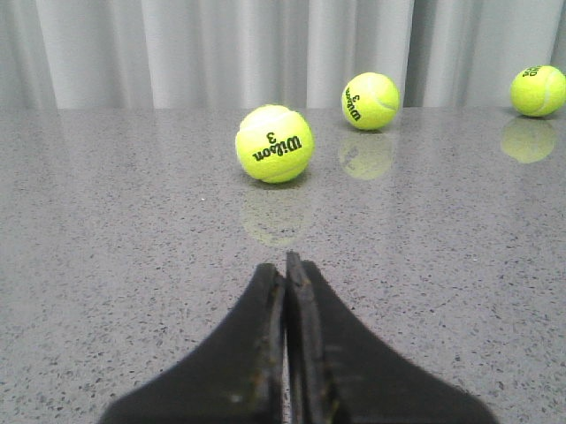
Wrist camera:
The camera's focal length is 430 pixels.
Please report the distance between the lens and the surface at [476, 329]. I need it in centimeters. 22.1 cm
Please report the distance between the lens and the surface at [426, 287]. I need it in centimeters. 25.3 cm
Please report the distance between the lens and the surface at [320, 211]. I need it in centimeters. 34.4 cm
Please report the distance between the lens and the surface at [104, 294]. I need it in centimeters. 25.4 cm
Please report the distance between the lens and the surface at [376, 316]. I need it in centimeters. 23.2 cm
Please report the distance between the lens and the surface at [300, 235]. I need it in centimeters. 31.2 cm
